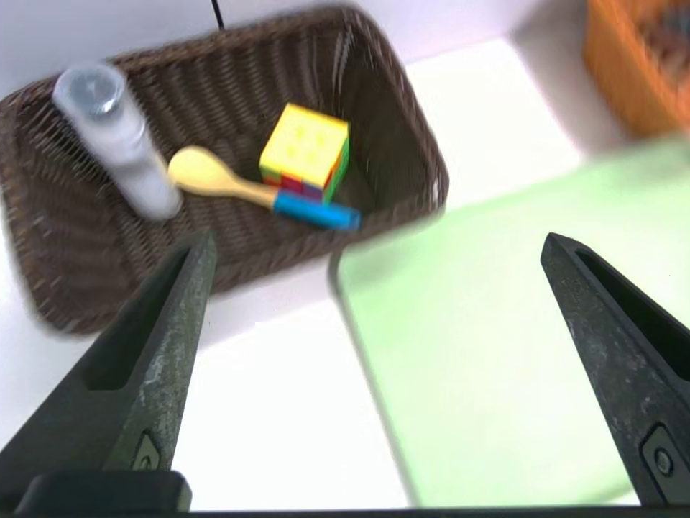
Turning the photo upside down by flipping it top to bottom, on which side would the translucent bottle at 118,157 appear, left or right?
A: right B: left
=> B
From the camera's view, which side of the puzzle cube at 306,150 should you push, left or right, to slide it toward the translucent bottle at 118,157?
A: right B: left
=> A
